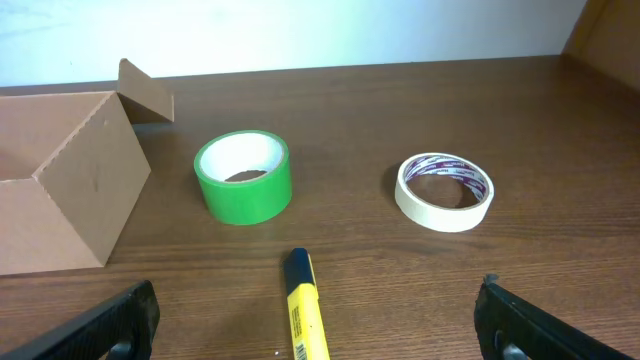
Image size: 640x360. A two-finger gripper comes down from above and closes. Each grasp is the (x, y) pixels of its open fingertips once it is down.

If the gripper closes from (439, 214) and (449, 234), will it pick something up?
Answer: Yes

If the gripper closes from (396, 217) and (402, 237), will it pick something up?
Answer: No

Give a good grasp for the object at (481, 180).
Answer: [[387, 180], [417, 189]]

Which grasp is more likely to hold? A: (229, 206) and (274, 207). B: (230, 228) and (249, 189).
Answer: B

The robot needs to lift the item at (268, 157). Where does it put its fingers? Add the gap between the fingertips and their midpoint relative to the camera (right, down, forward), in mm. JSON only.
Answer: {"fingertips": [[254, 173], [309, 166]], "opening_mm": 57, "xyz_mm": [-36, -9, 338]}

